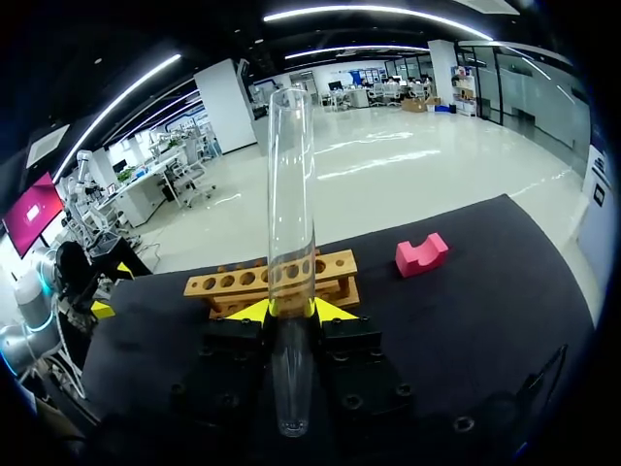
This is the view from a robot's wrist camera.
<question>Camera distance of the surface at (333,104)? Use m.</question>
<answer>Its depth is about 5.582 m.</answer>
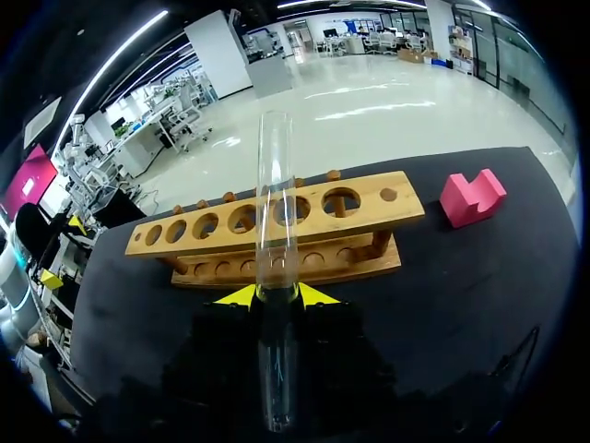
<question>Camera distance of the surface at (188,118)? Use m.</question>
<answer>Its depth is about 2.460 m.</answer>
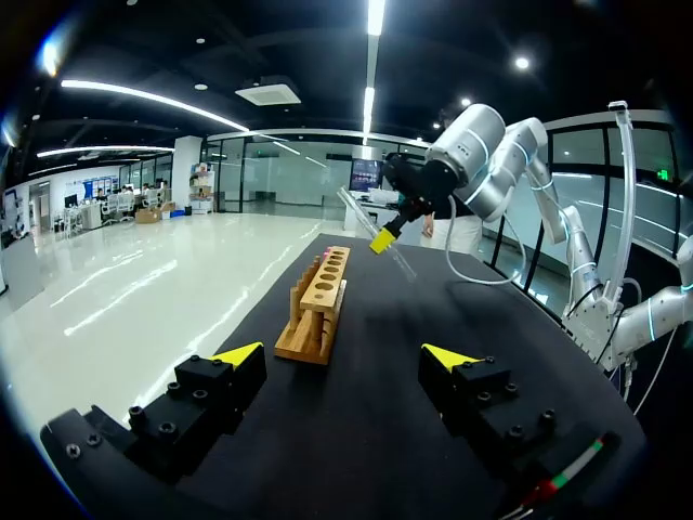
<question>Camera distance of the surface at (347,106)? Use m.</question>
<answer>Its depth is about 3.840 m.</answer>
